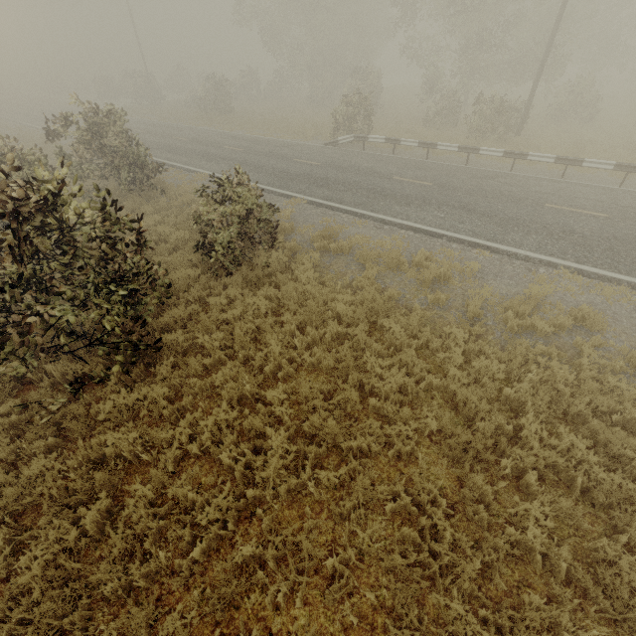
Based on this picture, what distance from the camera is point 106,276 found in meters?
5.06

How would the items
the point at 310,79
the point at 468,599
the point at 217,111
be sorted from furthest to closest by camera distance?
the point at 310,79 → the point at 217,111 → the point at 468,599

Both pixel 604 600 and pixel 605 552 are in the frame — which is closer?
pixel 604 600

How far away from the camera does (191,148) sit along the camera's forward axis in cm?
1973

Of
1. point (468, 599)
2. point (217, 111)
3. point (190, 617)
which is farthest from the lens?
point (217, 111)

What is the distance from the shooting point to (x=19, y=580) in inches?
152

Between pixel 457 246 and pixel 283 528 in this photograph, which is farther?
pixel 457 246

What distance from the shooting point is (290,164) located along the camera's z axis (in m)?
16.1

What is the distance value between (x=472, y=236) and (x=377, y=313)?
4798 millimetres

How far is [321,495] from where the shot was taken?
4.63 meters

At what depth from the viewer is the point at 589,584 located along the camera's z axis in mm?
3766

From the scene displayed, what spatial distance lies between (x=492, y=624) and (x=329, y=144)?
21352mm

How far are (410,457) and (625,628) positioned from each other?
8.62ft

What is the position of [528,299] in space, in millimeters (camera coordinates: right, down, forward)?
(5001, -437, 7566)

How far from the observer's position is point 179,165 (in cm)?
1731

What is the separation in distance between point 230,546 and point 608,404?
20.5 ft

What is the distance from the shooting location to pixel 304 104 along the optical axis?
32.4 m

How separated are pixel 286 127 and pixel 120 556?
2689 centimetres

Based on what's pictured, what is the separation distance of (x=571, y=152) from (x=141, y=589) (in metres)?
22.9

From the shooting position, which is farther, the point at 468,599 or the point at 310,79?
the point at 310,79

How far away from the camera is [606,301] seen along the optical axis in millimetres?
7391

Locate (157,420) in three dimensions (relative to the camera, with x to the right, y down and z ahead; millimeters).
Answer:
(-2864, 1836, 5676)

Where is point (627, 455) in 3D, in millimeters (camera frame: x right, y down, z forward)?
(4567, 2030, 4691)
